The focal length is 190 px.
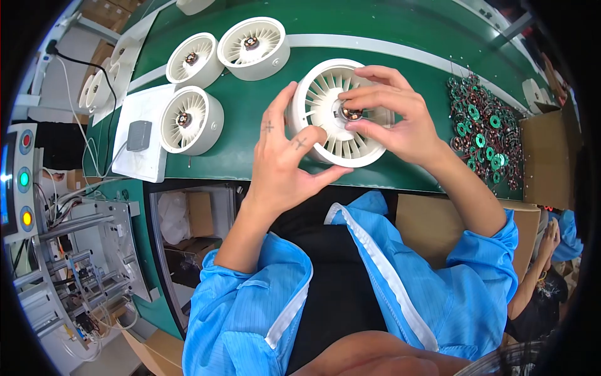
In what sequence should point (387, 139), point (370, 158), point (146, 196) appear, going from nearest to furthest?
1. point (387, 139)
2. point (370, 158)
3. point (146, 196)

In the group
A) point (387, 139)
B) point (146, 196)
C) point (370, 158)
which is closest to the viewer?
point (387, 139)

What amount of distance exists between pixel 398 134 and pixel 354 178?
0.153 meters

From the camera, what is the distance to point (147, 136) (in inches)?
14.37

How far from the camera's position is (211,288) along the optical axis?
0.954ft

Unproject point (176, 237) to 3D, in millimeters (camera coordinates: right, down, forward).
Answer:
(-602, 216, 814)

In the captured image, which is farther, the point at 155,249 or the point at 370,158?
the point at 155,249

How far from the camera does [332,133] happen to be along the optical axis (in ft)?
0.796

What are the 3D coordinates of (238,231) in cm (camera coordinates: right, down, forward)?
(-8.9, 5.6, 28.4)

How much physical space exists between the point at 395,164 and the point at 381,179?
3.9 centimetres

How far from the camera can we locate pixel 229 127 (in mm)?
361

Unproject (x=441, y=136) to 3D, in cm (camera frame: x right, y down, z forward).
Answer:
(31.7, -12.7, 31.6)

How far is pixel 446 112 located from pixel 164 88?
2.241 feet

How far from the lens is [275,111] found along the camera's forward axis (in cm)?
20.1

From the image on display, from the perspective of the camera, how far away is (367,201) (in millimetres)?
455

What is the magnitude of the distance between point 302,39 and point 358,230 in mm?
394

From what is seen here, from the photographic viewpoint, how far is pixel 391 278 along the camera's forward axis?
193 millimetres

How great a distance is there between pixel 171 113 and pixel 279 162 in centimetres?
33.8

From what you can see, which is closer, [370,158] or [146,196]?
[370,158]

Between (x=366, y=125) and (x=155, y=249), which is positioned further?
(x=155, y=249)

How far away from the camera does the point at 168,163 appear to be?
386mm

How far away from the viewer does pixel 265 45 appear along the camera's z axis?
29.7 centimetres

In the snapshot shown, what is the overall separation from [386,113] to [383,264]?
20.5 centimetres
